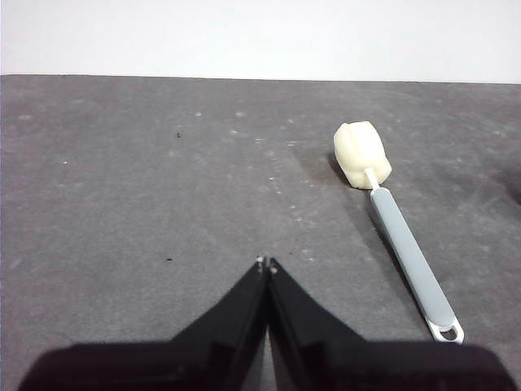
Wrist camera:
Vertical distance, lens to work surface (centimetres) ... 20.7
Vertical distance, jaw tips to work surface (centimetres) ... 11.2
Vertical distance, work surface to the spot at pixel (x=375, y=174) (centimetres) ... 2.3
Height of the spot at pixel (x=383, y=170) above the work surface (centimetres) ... 2.7
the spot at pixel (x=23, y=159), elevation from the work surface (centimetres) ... 0.0
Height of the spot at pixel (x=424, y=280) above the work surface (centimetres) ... 1.5
